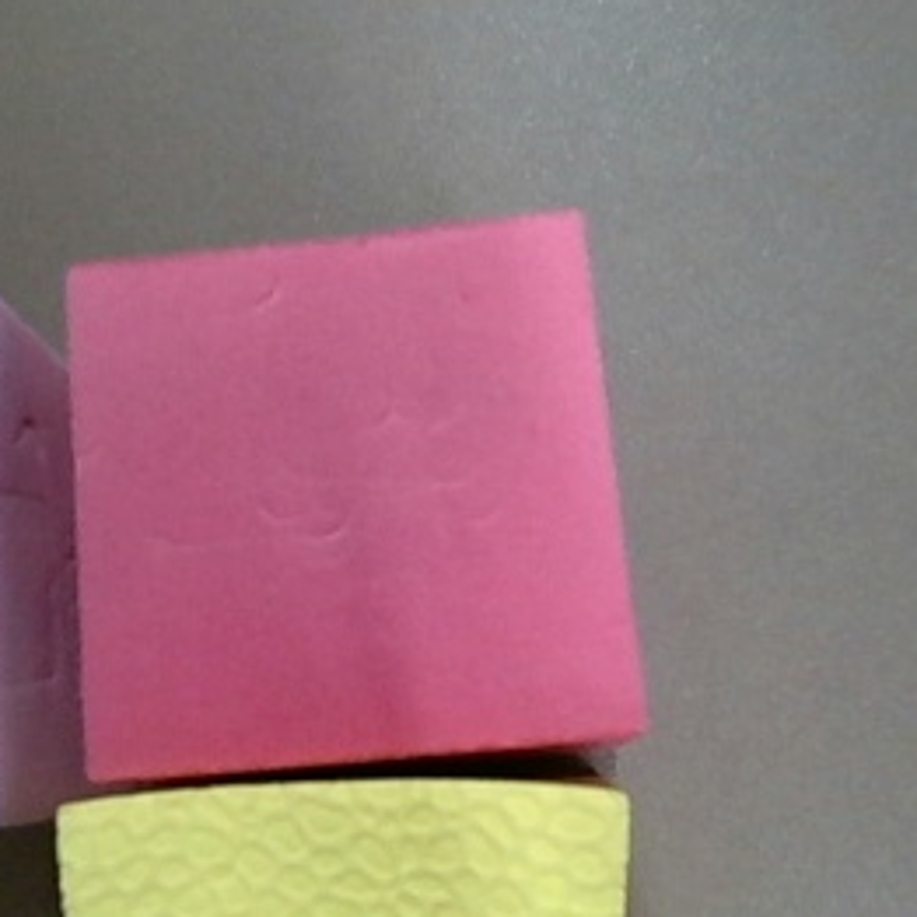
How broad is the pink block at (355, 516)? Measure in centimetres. 5.7
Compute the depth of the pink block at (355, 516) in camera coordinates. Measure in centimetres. 14.4
